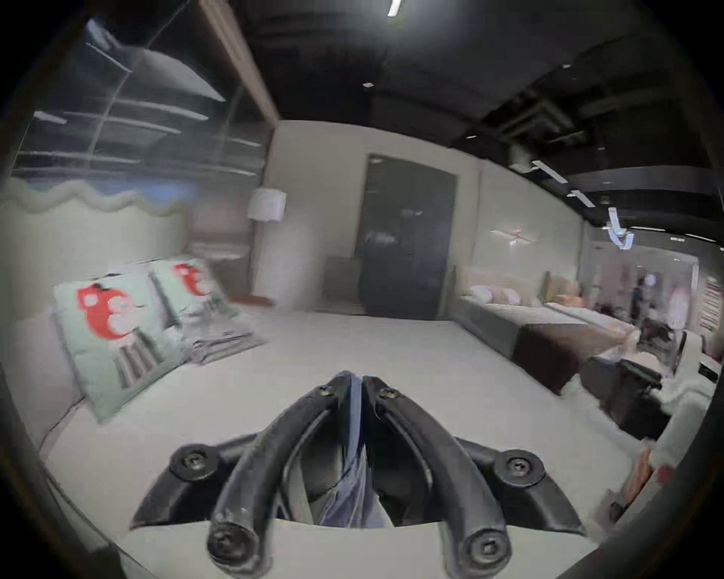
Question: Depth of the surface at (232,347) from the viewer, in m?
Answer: 0.718 m

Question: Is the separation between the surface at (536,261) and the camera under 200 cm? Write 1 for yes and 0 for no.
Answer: 0

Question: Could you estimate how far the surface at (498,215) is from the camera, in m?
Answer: 2.990 m

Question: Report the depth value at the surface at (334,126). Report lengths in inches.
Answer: 97.0 in

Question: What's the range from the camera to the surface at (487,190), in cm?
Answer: 288.3 cm

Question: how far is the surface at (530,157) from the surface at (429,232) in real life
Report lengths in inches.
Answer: 79.1 in

